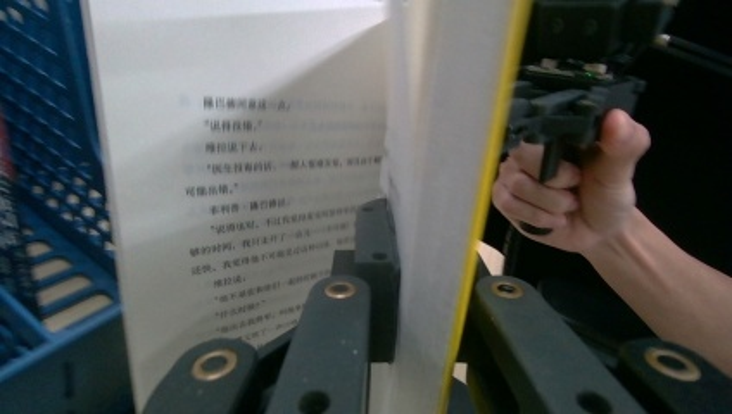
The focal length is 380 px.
Question: Measure the straight-line distance from point <563, 102> to point <52, 68>.
a: 56 centimetres
b: 30 centimetres
Answer: b: 30 centimetres

Question: What's the range from the camera to point <90, 250>?
a: 28 centimetres
b: 56 centimetres
Answer: a: 28 centimetres

Question: Say the depth of point <477, 344>.
a: 4 centimetres
b: 30 centimetres
c: 15 centimetres
d: 7 centimetres
Answer: d: 7 centimetres

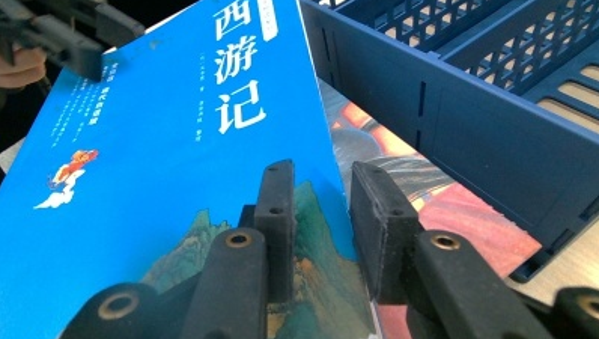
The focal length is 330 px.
Question: Measure the straight-line distance from point <321, 61> to point <593, 54>.
a: 4 centimetres
b: 2 centimetres
c: 9 centimetres
d: 20 centimetres
Answer: d: 20 centimetres

Question: What's the range from the camera to point <321, 61>?
a: 24 centimetres
b: 16 centimetres
c: 38 centimetres
d: 58 centimetres
Answer: a: 24 centimetres

Question: Say the depth of point <483, 50>.
a: 17 centimetres
b: 8 centimetres
c: 4 centimetres
Answer: a: 17 centimetres

